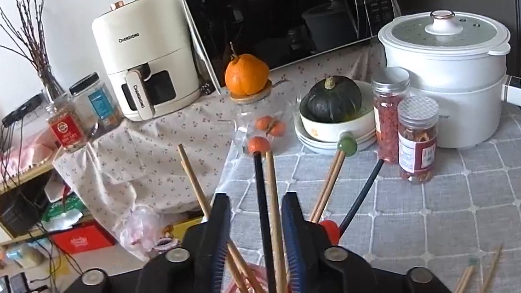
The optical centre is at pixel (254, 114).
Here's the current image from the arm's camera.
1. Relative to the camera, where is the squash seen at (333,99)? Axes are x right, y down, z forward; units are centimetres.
(12.7, -5.1, 46.4)
